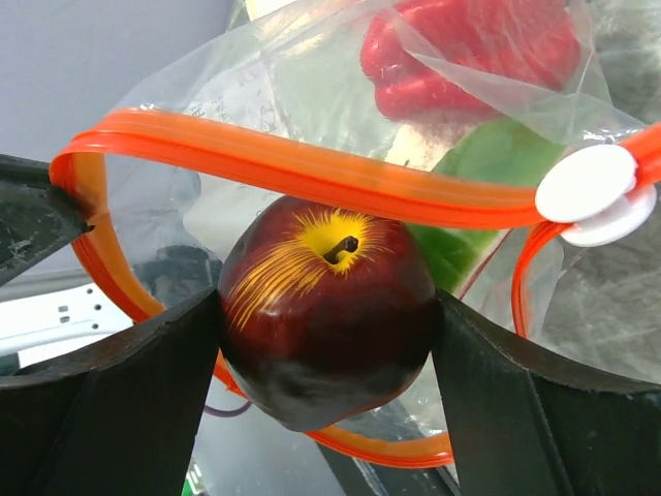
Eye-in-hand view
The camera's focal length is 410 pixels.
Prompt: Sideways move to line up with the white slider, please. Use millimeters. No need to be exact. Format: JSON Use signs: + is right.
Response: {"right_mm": 56}

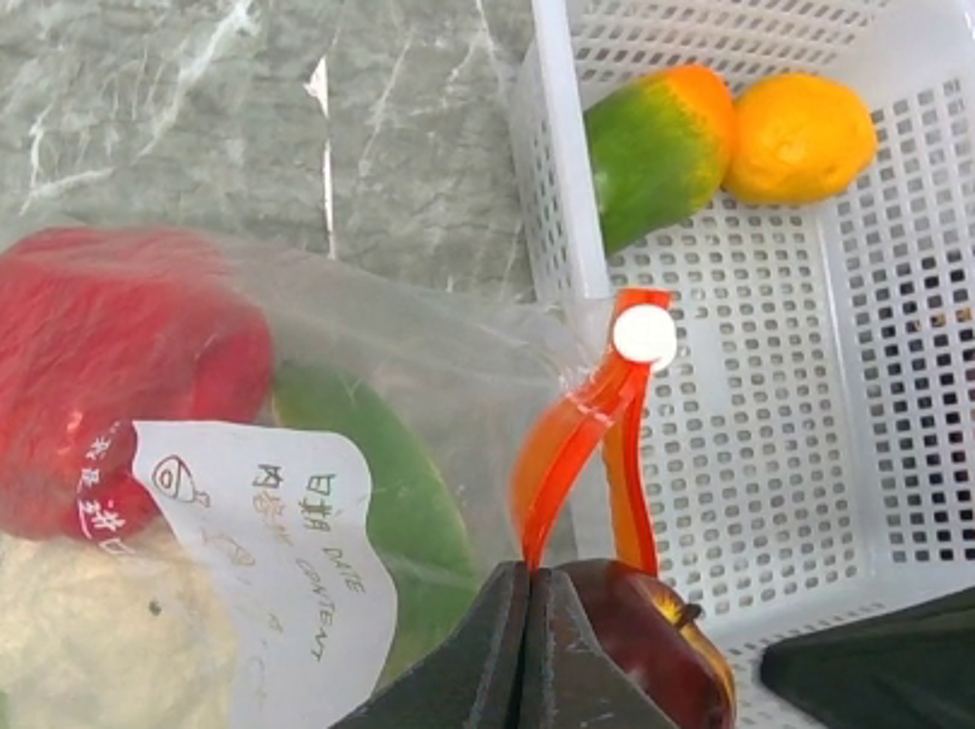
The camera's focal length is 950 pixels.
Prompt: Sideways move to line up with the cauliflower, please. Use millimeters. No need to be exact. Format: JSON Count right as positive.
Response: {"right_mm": -135}

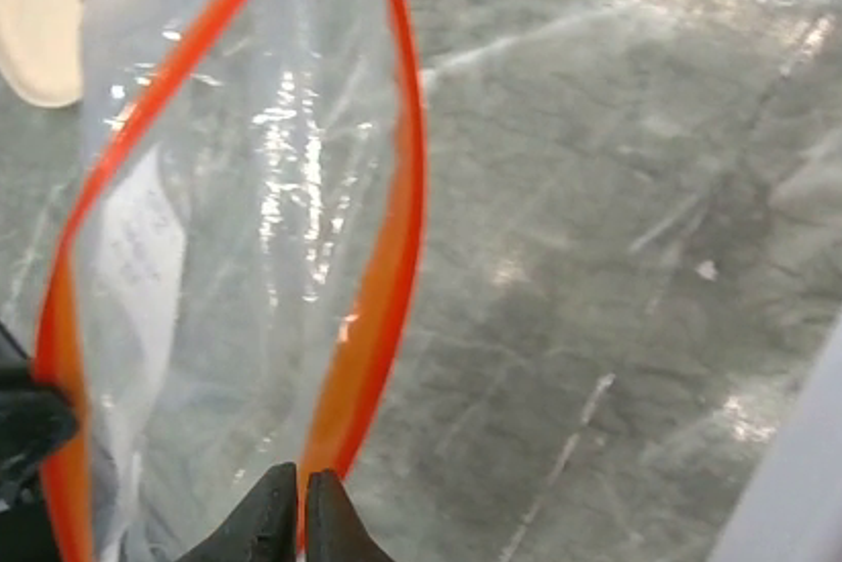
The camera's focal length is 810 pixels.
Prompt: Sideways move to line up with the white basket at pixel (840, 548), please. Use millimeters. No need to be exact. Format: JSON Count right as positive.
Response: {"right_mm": 84}

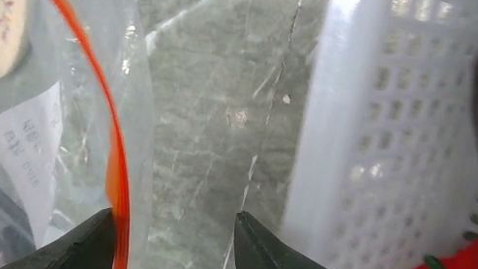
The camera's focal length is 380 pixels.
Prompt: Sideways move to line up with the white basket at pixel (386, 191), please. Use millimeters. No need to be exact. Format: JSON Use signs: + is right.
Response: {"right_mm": 82}

